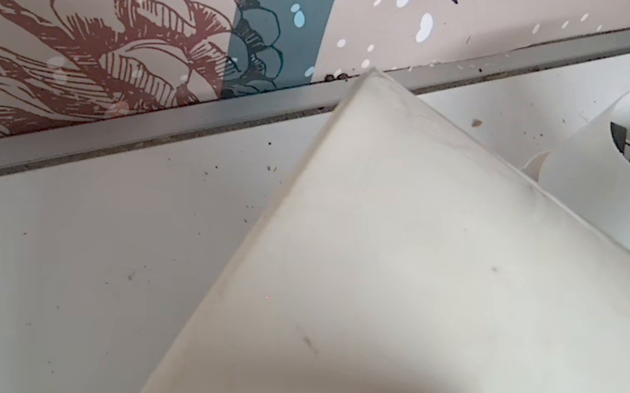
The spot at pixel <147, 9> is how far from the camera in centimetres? ~34.7 cm
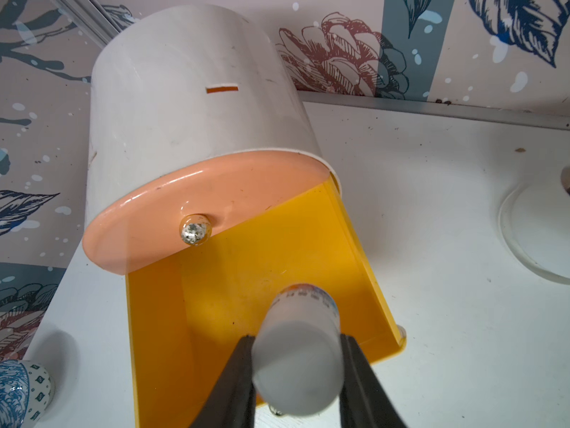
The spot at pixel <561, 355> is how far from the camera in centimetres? ~25.5 cm
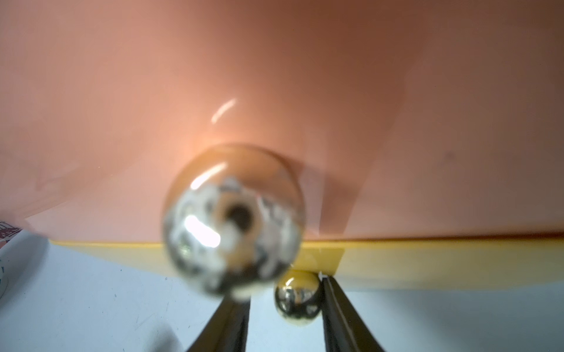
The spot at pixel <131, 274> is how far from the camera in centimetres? ~26.4 cm
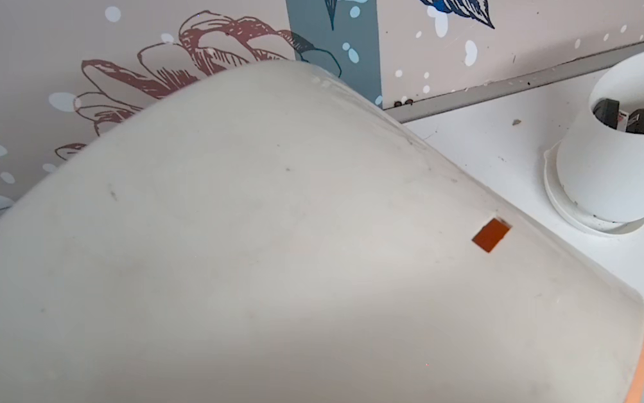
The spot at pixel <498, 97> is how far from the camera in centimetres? ~51.1 cm
